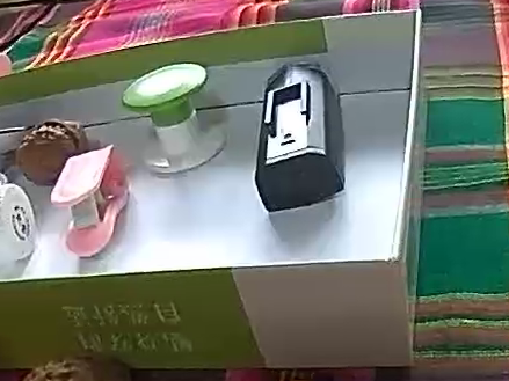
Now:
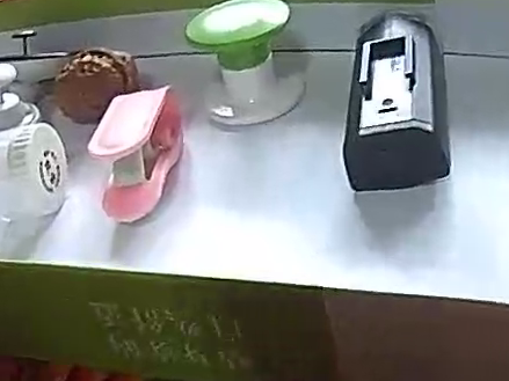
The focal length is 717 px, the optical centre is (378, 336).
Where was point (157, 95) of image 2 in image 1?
[103, 153]
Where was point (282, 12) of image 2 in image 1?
[200, 74]
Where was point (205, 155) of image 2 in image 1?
[148, 200]
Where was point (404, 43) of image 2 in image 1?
[300, 87]
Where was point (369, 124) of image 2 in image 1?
[273, 155]
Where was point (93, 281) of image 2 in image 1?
[58, 288]
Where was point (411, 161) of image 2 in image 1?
[310, 181]
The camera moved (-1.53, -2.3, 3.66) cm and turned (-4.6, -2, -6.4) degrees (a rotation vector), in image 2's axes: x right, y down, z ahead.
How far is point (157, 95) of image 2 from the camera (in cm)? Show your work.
Match in image 1: (103, 153)
Lens distortion: too large to triangulate
Depth by eye: about 19.2 cm
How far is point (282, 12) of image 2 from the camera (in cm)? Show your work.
Match in image 1: (200, 74)
Lens distortion: too large to triangulate
Depth by eye: about 19.9 cm
